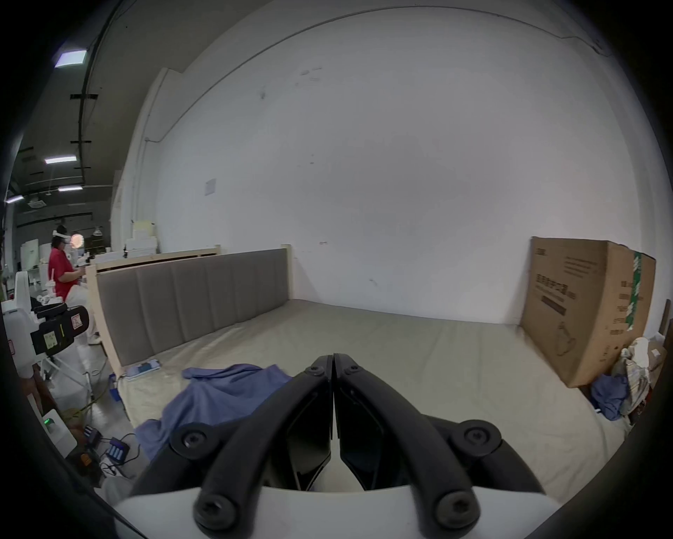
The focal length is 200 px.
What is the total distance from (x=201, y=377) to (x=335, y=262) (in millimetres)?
968

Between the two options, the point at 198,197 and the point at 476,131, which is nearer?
the point at 476,131

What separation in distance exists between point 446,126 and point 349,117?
612 millimetres

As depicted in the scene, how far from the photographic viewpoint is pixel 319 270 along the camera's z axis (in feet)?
4.317

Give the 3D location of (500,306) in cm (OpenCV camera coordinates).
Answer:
(92.1, 20.3, 86.7)

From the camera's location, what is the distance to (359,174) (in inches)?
43.38

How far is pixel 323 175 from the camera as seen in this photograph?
1.200 m

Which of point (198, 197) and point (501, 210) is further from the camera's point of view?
point (198, 197)

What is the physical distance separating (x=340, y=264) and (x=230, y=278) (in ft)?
2.154

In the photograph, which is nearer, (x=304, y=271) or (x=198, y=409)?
(x=198, y=409)

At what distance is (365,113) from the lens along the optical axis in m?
1.010

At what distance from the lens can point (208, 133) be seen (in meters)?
1.693

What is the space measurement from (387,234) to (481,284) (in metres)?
0.607

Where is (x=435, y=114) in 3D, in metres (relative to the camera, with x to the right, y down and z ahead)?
(0.577, -0.908, 0.841)

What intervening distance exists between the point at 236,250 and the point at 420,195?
1.529 meters

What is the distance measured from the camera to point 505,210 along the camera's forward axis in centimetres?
78.6

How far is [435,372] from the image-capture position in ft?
1.825

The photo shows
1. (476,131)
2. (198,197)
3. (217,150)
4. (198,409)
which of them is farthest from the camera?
(198,197)

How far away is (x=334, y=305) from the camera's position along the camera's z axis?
125.7 centimetres

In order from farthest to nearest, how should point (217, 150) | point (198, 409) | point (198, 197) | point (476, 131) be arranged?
1. point (198, 197)
2. point (217, 150)
3. point (476, 131)
4. point (198, 409)

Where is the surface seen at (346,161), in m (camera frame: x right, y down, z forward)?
(0.063, -0.674, 1.120)

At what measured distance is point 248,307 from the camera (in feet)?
3.376

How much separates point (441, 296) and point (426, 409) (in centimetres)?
73.0
